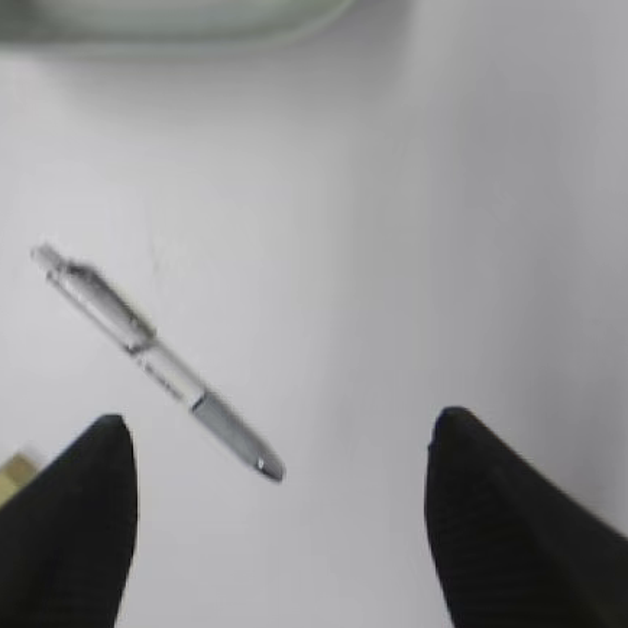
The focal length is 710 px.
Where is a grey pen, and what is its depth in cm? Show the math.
Position in the image: (83, 285)
Edges: (41, 246), (283, 474)
Apparent size = √((283 - 41)² + (474 - 246)²) = 332 px
Real size ≈ 14.4 cm
Distance = focal length · real size / apparent size = 710 · 14.4 / 332 = 30.8 cm
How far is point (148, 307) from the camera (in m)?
0.30
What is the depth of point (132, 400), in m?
0.31
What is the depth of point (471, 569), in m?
0.10
